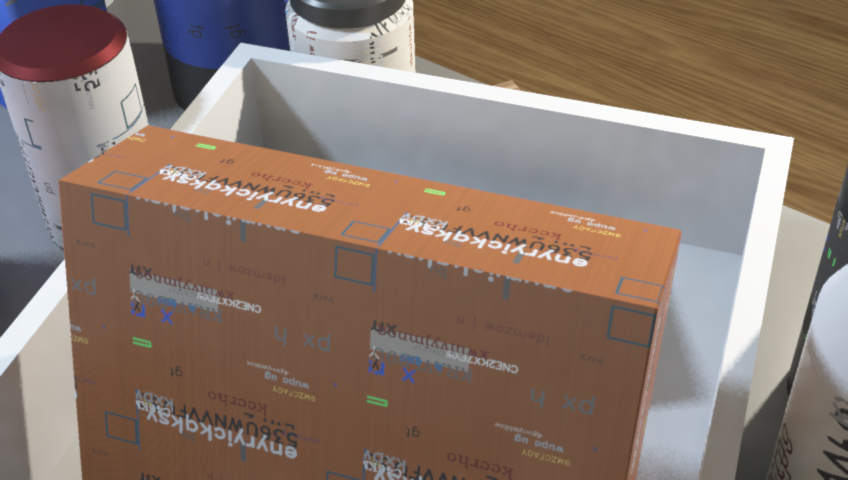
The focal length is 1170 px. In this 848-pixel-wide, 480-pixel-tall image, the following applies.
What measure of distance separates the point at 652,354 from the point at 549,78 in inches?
70.40

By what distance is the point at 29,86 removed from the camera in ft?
1.817

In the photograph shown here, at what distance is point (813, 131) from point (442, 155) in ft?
4.957

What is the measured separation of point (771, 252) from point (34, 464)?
33.7cm

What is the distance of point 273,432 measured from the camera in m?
0.424

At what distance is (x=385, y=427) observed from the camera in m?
0.407

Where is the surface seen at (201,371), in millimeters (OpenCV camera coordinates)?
(-81, 48, 423)

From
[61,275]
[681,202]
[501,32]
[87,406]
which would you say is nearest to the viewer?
[87,406]

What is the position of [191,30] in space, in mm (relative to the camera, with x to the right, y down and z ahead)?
(-135, -122, 678)

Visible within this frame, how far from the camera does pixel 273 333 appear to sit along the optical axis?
1.330 feet

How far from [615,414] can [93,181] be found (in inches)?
7.73

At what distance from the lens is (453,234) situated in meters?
0.391

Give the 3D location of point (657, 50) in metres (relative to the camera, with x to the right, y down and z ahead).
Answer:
(0.438, -0.356, 2.187)

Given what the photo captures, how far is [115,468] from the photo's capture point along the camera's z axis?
457 millimetres

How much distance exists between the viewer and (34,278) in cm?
62.2

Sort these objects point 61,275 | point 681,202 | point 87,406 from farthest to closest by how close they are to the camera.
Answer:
1. point 681,202
2. point 61,275
3. point 87,406

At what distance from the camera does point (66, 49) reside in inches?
22.15

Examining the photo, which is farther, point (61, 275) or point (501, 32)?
point (501, 32)

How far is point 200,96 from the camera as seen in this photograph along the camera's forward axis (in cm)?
61.2

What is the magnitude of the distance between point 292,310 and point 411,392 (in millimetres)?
49

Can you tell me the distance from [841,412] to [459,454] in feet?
0.444

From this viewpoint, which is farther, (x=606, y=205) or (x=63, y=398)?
(x=606, y=205)
